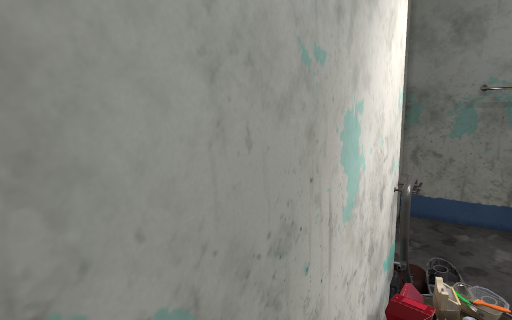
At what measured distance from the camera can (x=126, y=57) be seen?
0.787 feet

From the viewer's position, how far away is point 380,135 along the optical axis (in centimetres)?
102.2

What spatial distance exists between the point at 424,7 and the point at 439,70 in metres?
0.475

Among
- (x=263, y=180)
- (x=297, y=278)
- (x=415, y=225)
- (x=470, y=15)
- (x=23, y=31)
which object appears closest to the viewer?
(x=23, y=31)

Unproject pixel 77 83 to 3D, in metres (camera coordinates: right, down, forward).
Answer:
(-0.114, -0.049, 0.211)

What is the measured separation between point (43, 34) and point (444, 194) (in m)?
3.006

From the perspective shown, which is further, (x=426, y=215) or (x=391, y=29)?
(x=426, y=215)

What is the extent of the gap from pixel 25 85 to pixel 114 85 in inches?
2.24

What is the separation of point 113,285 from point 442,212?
9.800 ft

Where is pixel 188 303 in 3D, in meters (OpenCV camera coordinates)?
(-0.065, 0.139, 0.321)

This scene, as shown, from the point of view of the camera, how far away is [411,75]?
8.525 feet

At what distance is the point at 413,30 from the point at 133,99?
2.773 metres

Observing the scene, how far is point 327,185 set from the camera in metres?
0.640

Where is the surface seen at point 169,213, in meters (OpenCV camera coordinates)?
(-0.076, 0.047, 0.289)

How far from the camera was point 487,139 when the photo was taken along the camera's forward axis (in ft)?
8.004

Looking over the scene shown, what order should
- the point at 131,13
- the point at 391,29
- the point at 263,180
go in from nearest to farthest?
the point at 131,13 < the point at 263,180 < the point at 391,29

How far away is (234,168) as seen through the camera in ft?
1.207

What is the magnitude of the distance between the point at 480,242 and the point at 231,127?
2.687m

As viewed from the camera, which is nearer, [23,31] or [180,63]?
[23,31]

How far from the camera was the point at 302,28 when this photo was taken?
0.486 meters

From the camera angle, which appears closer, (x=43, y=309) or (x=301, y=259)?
(x=43, y=309)

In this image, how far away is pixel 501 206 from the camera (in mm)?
2496

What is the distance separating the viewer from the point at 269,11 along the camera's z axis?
40.3 cm
